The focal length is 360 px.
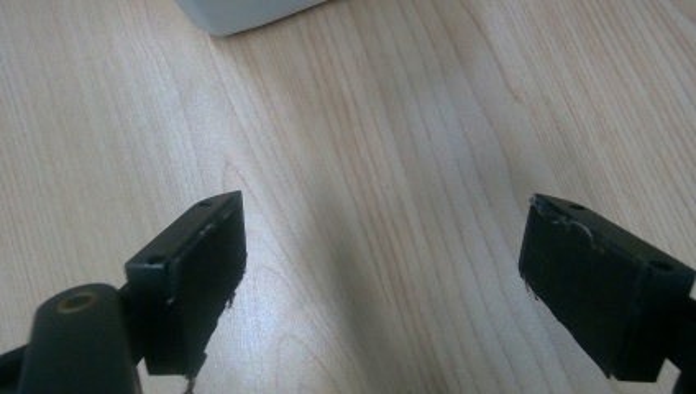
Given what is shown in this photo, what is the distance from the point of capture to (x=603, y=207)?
0.15 metres

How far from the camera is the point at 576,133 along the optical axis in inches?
6.11

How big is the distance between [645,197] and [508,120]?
2.65 inches

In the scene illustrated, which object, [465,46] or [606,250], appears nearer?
[606,250]

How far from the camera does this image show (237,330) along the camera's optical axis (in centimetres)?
14.7

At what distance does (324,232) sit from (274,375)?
0.201 feet

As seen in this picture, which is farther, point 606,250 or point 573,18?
point 573,18

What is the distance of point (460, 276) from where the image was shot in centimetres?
14.9

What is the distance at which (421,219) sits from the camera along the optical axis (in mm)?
152

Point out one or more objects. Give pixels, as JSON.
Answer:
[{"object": "box", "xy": [237, 13]}]

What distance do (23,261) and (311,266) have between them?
0.398 feet

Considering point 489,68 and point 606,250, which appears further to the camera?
point 489,68

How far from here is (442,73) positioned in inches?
6.23

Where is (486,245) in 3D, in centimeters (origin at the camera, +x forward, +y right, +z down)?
(15.0, 5.9, 2.1)

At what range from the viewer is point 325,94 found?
0.16 m

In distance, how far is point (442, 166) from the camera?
15.4 centimetres

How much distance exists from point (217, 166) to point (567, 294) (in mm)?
134

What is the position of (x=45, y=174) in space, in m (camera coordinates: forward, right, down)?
(0.154, -0.131, -0.009)
